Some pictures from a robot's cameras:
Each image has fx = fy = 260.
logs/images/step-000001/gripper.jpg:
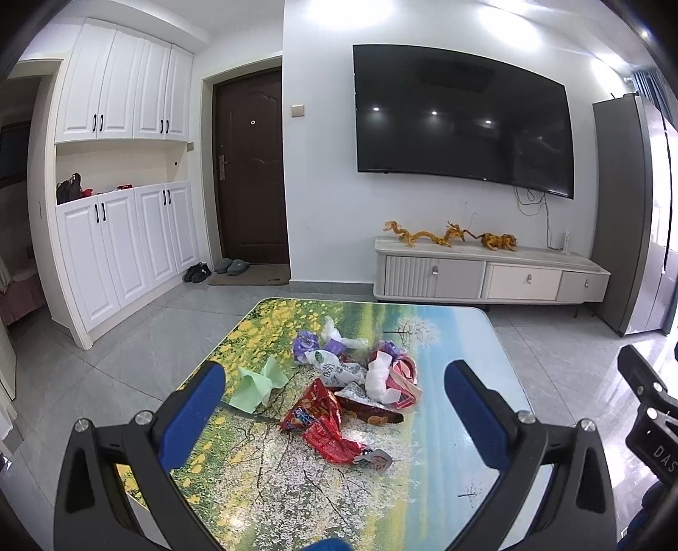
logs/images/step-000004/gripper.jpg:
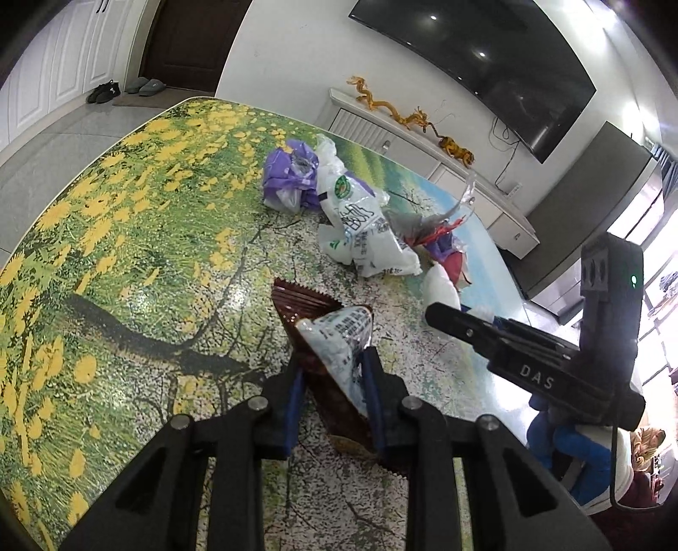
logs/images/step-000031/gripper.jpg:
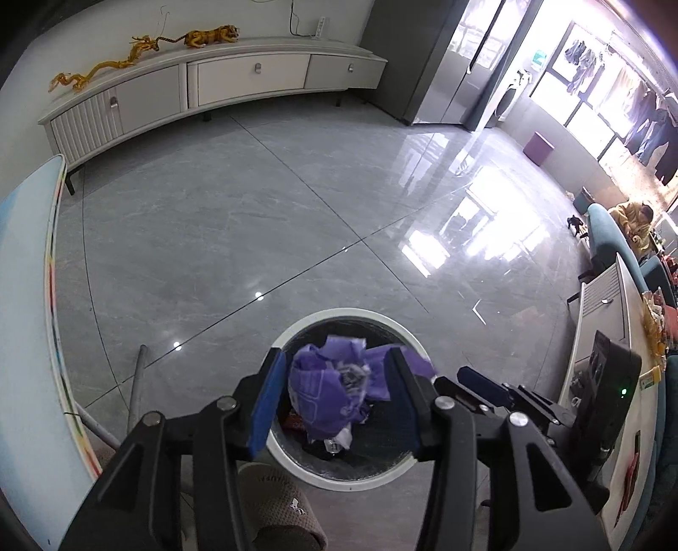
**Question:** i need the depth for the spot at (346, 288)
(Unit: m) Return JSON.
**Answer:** {"answer_m": 0.702}

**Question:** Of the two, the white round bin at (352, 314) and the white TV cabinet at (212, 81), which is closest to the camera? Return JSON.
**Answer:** {"answer": "white round bin"}

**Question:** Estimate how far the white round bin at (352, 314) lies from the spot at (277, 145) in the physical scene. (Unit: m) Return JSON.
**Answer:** {"answer_m": 0.917}

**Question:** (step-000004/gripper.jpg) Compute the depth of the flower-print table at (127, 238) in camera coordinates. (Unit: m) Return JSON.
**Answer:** {"answer_m": 0.130}

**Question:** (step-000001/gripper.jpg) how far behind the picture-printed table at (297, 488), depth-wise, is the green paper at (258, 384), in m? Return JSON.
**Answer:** {"answer_m": 0.117}

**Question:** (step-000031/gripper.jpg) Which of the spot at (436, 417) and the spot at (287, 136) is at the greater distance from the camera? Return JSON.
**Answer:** {"answer": "spot at (287, 136)"}

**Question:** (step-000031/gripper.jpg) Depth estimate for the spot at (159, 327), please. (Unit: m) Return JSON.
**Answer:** {"answer_m": 0.519}

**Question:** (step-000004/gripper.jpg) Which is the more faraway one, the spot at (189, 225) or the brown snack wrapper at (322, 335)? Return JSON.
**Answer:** {"answer": "spot at (189, 225)"}

